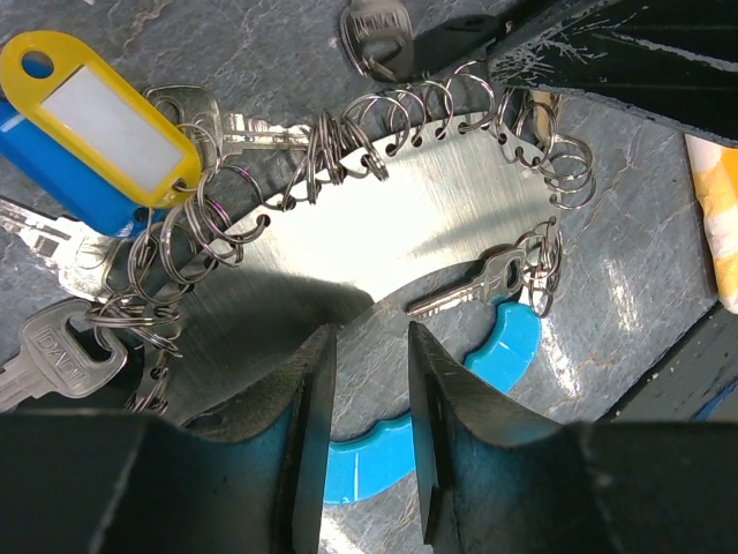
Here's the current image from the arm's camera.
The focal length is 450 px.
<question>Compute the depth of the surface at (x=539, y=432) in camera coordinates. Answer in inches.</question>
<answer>2.7 inches</answer>
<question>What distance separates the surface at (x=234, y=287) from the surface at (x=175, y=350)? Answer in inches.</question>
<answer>1.0 inches</answer>
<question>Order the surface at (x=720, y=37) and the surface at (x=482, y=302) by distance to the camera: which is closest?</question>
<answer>The surface at (x=720, y=37)</answer>
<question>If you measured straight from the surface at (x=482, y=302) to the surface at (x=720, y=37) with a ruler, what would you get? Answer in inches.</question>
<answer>4.3 inches</answer>
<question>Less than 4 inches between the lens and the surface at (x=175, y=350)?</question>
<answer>No</answer>
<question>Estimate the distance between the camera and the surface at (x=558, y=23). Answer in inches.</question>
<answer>4.8 inches</answer>
